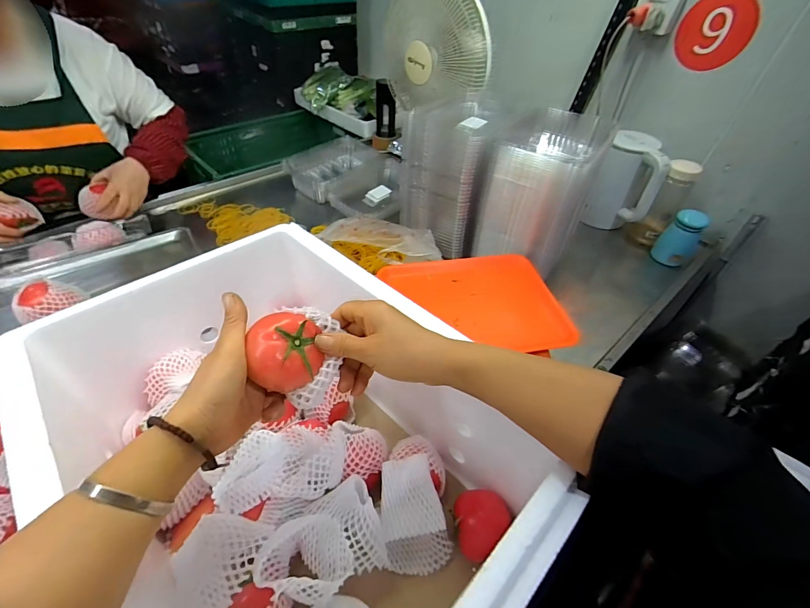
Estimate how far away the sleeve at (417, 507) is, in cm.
41.6
